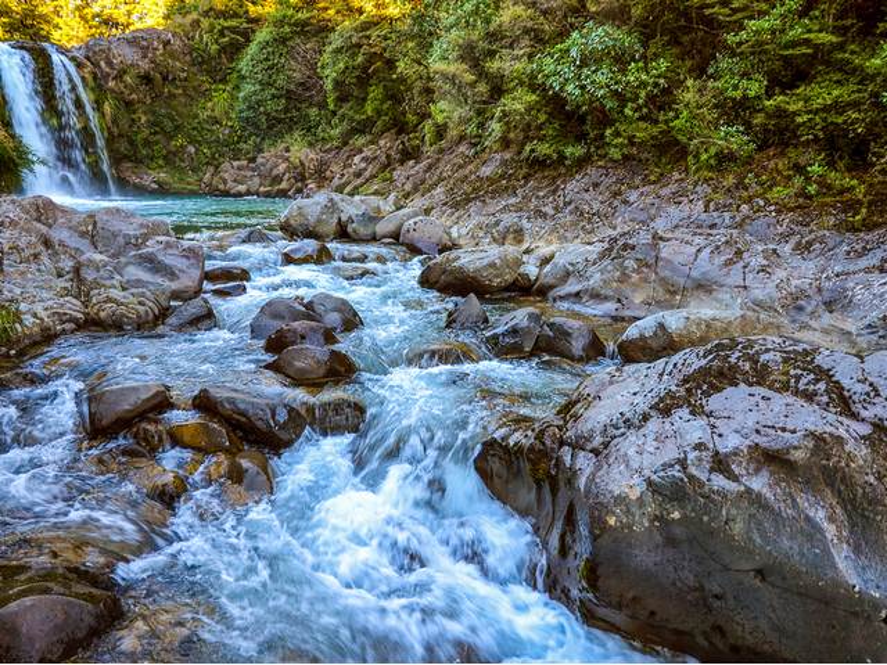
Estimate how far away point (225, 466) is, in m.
4.297
